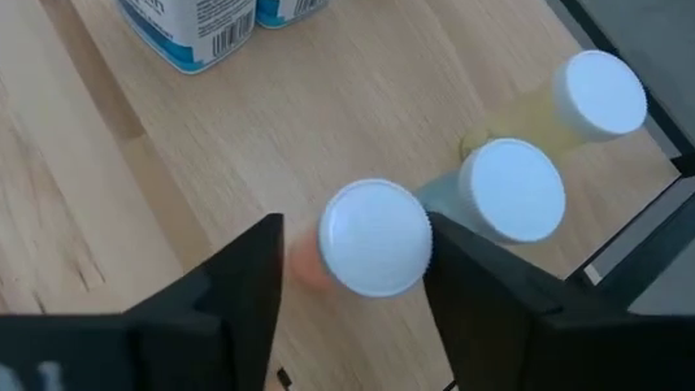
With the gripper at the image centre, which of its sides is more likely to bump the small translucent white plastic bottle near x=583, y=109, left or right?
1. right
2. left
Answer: 1
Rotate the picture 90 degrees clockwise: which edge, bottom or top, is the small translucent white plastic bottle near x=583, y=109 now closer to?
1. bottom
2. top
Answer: 1
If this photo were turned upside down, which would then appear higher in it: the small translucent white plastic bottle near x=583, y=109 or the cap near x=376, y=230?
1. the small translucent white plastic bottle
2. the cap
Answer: 2
